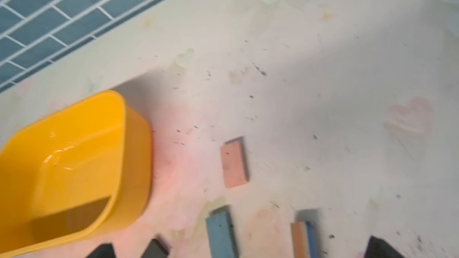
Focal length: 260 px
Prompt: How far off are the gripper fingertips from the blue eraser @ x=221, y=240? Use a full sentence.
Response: The distance separating the blue eraser @ x=221, y=240 from the fingertips is 0.179 m.

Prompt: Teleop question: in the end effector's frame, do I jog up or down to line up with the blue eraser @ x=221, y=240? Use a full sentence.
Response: To aim directly at the blue eraser @ x=221, y=240, the end effector must shift, in its own frame, down.

